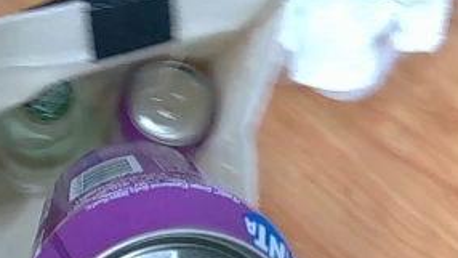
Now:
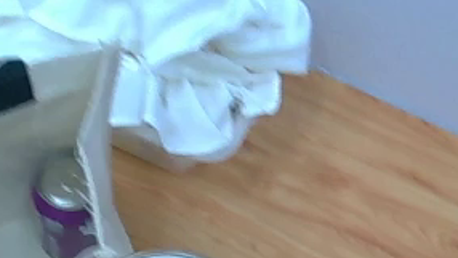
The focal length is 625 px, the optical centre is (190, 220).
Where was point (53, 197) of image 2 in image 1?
[142, 118]
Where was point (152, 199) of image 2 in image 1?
hidden
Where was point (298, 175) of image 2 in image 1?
[415, 110]
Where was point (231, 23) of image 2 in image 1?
out of view
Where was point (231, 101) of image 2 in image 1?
[385, 27]
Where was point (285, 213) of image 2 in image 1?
[391, 156]
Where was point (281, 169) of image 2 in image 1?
[397, 98]
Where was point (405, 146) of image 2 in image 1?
out of view
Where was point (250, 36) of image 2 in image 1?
out of view
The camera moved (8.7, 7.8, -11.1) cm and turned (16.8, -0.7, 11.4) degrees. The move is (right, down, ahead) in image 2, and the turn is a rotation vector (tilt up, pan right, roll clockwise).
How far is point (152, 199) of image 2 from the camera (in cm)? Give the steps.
Match in image 1: hidden, so can't triangulate
Depth by eye ≈ 64.5 cm
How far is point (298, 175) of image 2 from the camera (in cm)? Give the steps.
Match in image 1: (415, 110)
Lens distortion: small
Corrected for the turn = (415, 110) rotated by (-16.8, 0.7, -11.4) degrees = (412, 251)
Shift in x = 412 − 298 = 114 px
Pixels from centre = 412 − 190 = 222 px
Depth = (focal length × move right − pixels from centre × move ahead) ÷ shift = (625 × 8.7 − 222 × (-11.1)) ÷ 114 = (5437.5 − (-2464.2)) ÷ 114 = 7901.7 ÷ 114 = 69.3 cm
